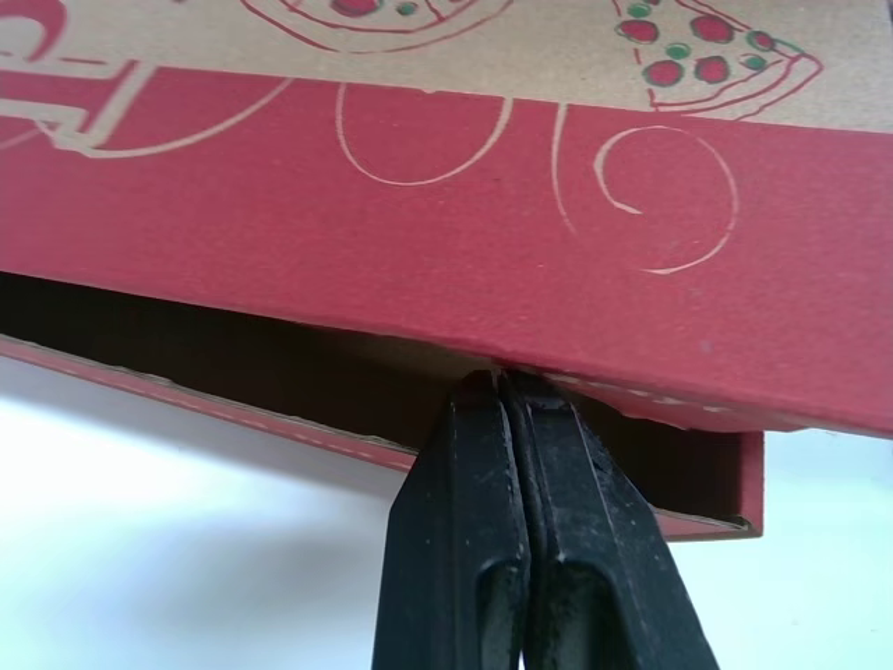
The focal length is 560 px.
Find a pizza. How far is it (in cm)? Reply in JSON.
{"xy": [708, 63], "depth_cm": 10.4}
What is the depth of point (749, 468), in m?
0.098
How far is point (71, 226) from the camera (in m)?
0.092
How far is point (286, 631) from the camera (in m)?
0.133
